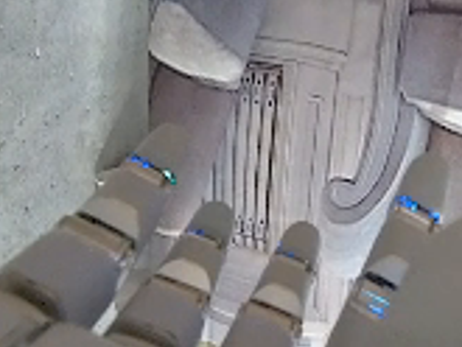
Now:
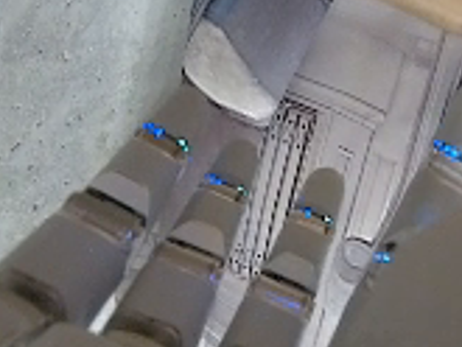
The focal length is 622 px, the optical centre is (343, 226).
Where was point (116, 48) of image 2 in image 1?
[81, 46]
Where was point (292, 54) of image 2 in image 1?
[251, 16]
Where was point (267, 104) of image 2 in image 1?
[235, 67]
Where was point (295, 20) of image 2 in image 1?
out of view
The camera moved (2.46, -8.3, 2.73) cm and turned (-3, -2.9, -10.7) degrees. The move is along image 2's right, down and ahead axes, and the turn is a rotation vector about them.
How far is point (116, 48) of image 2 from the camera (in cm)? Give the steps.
Match in image 1: (81, 46)
Lens distortion: small, but non-square pixels can throw off triangulation
Depth ≈ 58.1 cm
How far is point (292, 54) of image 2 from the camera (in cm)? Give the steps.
Match in image 1: (251, 16)
Lens distortion: small, but non-square pixels can throw off triangulation
Depth ≈ 53.9 cm
